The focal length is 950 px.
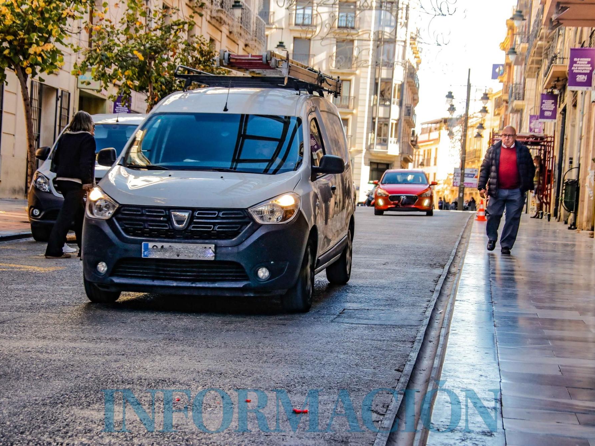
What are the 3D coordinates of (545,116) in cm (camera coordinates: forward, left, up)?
(3809, -994, 428)

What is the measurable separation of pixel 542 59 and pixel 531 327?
145 feet

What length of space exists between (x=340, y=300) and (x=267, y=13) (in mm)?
65747

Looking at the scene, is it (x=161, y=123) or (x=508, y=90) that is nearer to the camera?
(x=161, y=123)

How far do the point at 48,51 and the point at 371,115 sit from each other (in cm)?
5933

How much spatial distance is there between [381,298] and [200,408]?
180 inches

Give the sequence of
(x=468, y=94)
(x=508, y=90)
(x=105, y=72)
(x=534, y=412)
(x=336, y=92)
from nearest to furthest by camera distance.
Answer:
(x=534, y=412), (x=336, y=92), (x=105, y=72), (x=468, y=94), (x=508, y=90)

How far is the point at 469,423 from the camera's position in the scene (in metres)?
4.23

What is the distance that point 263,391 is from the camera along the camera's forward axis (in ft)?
15.7

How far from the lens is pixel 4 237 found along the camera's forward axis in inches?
542

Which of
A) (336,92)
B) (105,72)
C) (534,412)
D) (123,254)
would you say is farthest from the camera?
(105,72)

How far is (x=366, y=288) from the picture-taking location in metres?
9.51

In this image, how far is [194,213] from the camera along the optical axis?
7.16m

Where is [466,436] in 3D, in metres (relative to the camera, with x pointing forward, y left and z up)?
(4.01, -0.72, -0.90)

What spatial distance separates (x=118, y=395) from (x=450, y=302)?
4.43 meters

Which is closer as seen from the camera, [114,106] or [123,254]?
[123,254]

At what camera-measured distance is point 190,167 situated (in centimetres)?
795

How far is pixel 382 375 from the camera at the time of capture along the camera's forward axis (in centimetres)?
531

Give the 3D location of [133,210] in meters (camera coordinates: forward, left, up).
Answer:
(7.28, 1.26, 0.09)

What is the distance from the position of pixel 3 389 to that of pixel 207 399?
102 centimetres

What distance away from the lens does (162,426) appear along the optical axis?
4084mm

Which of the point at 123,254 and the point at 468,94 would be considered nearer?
the point at 123,254

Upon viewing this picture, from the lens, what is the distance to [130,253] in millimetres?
7236
